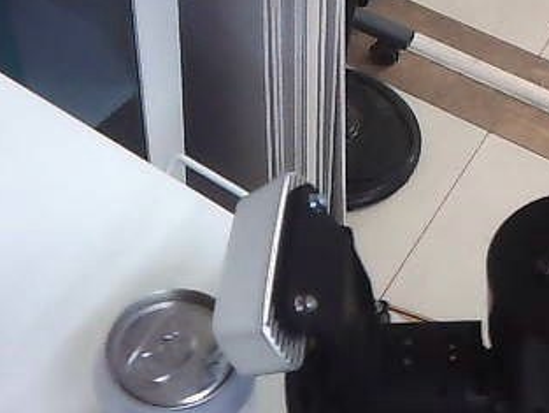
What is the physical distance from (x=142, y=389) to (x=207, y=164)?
36.64 inches

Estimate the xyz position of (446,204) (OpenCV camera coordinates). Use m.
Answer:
(0.334, -0.004, 1.530)

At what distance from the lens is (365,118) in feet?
5.264

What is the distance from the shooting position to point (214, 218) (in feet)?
1.661

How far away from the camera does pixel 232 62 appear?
1.023 metres

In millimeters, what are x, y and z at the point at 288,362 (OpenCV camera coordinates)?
(5, 50, 255)

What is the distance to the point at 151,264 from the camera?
482 millimetres

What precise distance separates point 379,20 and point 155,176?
1.292m

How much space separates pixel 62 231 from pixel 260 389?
0.524ft

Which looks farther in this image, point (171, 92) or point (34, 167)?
point (171, 92)

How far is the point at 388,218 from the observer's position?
1506mm

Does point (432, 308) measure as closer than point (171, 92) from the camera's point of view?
No

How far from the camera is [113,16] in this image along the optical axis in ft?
2.838

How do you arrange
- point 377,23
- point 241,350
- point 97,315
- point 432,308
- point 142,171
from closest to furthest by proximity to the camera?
point 241,350
point 97,315
point 142,171
point 432,308
point 377,23

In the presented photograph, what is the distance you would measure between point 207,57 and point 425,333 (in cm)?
79.0

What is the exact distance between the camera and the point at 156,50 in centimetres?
95.5

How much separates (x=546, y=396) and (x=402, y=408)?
56 millimetres

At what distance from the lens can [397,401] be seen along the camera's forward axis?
0.946ft

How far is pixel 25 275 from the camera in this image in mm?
472

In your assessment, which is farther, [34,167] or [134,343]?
[34,167]

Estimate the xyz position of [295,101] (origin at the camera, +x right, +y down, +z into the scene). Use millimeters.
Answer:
(27, -136, 1026)

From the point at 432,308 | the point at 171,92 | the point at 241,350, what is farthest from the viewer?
the point at 432,308

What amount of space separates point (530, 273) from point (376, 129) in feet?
4.461
